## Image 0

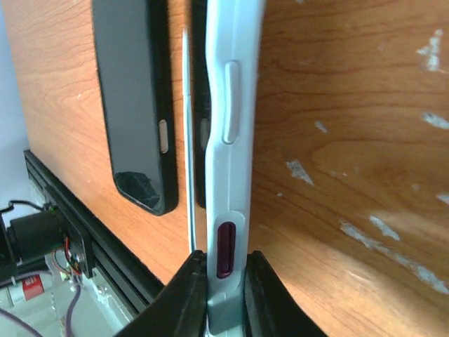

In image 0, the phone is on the left.
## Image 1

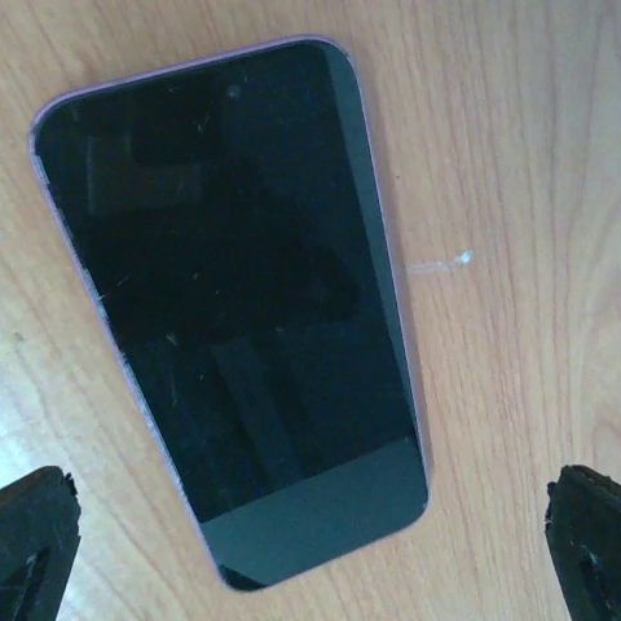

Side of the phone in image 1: left.
